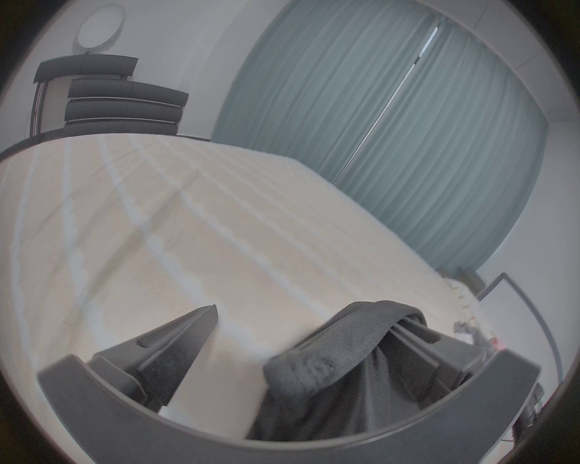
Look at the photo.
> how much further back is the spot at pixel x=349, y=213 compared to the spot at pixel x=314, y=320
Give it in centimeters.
46.3 cm
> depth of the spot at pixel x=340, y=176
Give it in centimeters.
127.5 cm
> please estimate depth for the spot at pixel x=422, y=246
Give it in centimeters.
113.9 cm
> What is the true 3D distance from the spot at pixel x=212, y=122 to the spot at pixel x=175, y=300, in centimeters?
219.8 cm
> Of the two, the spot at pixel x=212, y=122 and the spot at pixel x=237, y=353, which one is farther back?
The spot at pixel x=212, y=122
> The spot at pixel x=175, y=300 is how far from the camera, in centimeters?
9.4 cm
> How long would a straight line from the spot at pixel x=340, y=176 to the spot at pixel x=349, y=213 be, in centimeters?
80.2 cm
